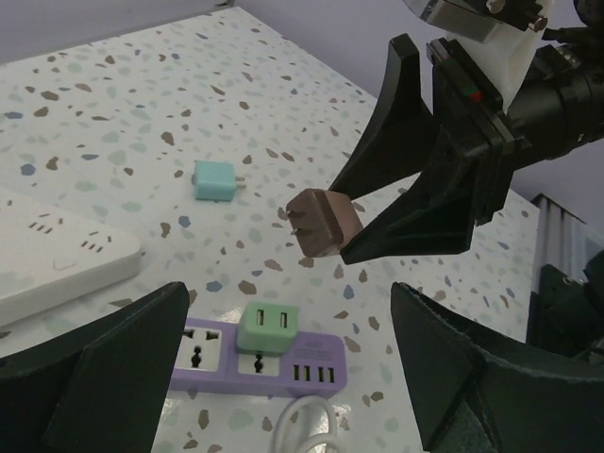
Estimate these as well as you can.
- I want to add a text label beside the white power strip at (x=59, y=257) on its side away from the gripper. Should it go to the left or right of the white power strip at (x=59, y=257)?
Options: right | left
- left
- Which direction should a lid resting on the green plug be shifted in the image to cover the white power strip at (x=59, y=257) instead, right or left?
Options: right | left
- left
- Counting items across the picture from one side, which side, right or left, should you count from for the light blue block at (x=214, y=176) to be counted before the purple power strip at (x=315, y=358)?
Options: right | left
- left
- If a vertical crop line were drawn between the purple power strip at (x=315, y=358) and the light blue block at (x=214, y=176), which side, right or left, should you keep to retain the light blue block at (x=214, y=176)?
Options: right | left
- left
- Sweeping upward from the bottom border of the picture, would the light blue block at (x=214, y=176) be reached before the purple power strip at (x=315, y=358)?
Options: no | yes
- no
